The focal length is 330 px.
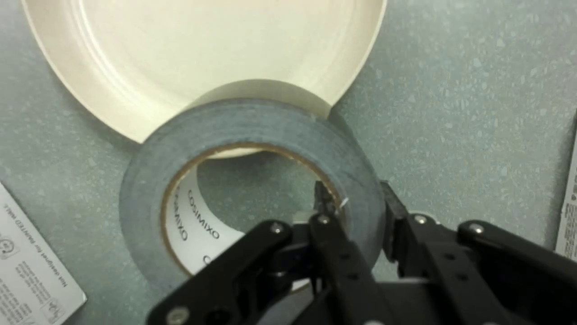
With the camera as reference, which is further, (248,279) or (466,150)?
(466,150)

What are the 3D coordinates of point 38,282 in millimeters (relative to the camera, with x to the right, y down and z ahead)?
(-206, 98, 272)

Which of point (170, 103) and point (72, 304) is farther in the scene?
point (72, 304)

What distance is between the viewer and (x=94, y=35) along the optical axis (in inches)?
10.02

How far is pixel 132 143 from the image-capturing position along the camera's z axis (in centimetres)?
27.7

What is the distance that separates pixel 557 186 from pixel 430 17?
0.17 metres

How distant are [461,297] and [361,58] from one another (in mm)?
177

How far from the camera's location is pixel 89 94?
248 mm

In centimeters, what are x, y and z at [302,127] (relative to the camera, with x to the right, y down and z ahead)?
(0.5, -1.5, 13.2)

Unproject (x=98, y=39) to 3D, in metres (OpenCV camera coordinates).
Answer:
(-0.147, -0.096, 0.255)

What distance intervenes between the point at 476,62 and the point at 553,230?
15.6 cm

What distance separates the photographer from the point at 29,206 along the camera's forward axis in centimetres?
29.2

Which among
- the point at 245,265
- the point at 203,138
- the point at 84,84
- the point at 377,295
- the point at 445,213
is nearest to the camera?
the point at 377,295

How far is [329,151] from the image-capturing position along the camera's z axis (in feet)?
0.44

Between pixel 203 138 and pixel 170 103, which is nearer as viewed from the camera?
pixel 203 138

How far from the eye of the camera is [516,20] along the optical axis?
24.4 centimetres

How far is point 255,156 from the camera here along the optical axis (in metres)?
0.27

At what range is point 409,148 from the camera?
0.27 m

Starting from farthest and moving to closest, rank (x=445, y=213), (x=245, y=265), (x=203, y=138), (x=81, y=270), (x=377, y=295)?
(x=81, y=270), (x=445, y=213), (x=203, y=138), (x=245, y=265), (x=377, y=295)

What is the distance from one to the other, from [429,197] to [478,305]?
0.21m

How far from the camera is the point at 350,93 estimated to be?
0.849 ft

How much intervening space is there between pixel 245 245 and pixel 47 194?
0.27m

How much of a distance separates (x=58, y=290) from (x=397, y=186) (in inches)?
11.85
